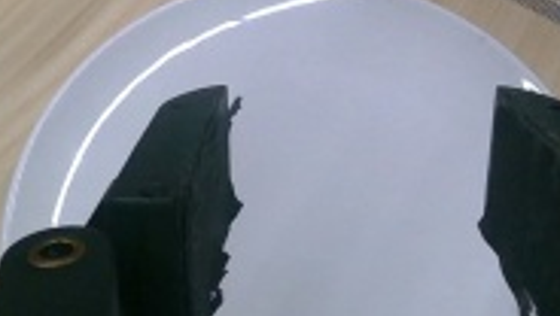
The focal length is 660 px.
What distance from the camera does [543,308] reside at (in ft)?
0.284

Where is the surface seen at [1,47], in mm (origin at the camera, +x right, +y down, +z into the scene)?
(-114, -46, 271)

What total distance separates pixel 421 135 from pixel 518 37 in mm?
75

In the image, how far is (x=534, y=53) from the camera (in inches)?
11.22

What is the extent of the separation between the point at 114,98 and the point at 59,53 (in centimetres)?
4.5

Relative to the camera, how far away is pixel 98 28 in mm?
277

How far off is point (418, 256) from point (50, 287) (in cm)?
18.4

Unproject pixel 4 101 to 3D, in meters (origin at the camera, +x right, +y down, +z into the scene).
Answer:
(-0.107, -0.022, 0.260)

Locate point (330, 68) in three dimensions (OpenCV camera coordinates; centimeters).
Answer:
(2.1, -3.7, 26.6)

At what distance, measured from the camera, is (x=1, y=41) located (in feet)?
0.892

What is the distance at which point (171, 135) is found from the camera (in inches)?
3.64

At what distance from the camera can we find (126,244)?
7.6 centimetres

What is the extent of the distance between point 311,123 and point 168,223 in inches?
7.26

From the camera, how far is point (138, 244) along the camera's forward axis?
0.076m

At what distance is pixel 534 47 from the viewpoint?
287 millimetres

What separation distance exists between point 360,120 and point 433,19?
51 mm

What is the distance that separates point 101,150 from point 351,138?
93 mm

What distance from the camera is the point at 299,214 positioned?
0.791ft
